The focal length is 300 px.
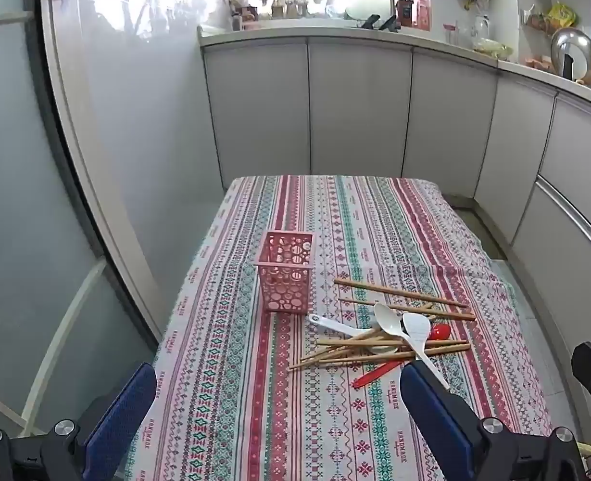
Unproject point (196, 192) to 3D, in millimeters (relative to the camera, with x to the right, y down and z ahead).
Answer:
(-357, -182, 1028)

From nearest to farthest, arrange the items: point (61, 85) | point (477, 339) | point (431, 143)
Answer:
point (61, 85) → point (477, 339) → point (431, 143)

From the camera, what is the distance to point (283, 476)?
24.8cm

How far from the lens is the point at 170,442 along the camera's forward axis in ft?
0.893

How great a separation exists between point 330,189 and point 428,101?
27.35 inches

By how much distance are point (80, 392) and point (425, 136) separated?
1.368m

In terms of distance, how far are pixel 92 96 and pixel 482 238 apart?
1.455 metres

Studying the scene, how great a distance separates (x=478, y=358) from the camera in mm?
361

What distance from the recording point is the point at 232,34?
0.911 meters

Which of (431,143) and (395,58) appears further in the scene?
(431,143)

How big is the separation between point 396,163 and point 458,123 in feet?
1.158

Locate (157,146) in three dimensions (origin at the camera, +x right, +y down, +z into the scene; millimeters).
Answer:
(-373, -270, 721)

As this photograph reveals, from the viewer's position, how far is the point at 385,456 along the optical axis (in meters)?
0.264

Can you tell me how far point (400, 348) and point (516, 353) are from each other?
8.51 inches

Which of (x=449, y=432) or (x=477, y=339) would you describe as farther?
(x=477, y=339)

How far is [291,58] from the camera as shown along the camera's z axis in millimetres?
985

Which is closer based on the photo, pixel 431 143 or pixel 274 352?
pixel 274 352

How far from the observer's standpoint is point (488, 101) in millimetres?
985

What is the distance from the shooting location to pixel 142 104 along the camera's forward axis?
626 mm

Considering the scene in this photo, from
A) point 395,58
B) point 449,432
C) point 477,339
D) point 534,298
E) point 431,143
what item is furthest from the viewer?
point 431,143

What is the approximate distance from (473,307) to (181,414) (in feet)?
1.604

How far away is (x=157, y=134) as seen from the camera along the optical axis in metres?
0.725

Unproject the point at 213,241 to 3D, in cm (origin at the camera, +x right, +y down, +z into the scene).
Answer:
(-16.9, 0.1, 59.9)
